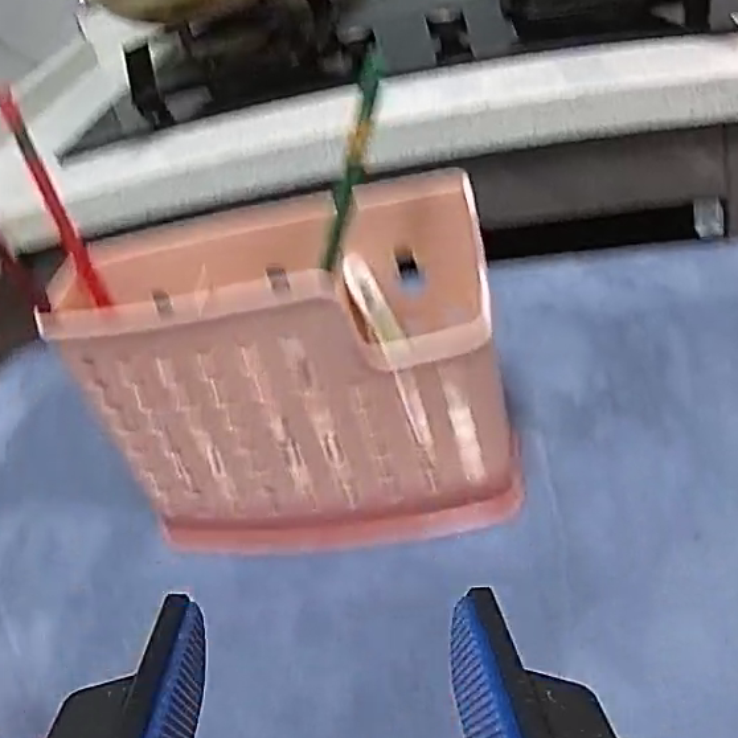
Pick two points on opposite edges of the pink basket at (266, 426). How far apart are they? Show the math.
Real size ≈ 16.2 cm
Opposite edges: (248, 210), (305, 547)
Size in pixels = √((305 - 248)² + (547 - 210)²) = 342 px
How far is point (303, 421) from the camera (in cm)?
34.3
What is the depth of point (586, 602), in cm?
32.7
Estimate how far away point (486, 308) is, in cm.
32.0
